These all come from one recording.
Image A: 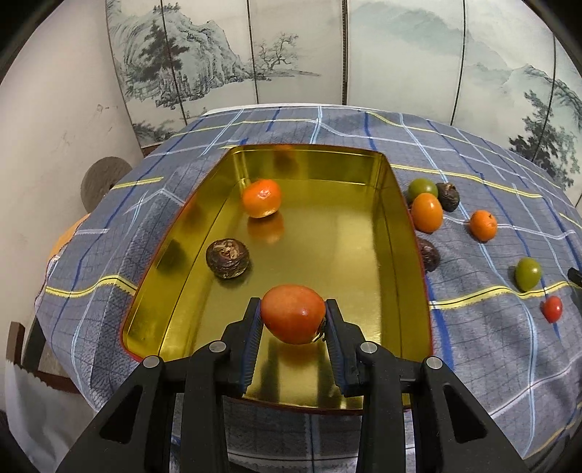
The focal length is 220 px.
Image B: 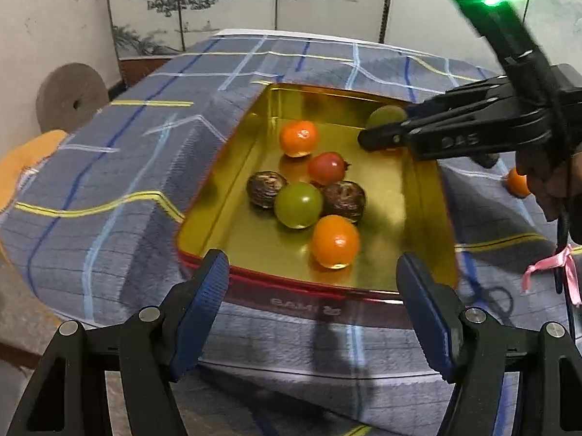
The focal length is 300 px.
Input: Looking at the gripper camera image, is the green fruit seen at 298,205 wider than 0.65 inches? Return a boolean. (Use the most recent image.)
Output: true
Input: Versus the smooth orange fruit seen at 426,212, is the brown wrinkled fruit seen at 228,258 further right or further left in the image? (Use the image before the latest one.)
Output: left
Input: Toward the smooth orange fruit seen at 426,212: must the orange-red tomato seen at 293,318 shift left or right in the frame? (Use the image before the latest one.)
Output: right
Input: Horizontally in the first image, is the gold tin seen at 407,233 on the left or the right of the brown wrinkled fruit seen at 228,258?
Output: right
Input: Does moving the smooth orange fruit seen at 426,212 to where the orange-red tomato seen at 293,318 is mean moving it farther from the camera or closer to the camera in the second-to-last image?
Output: closer
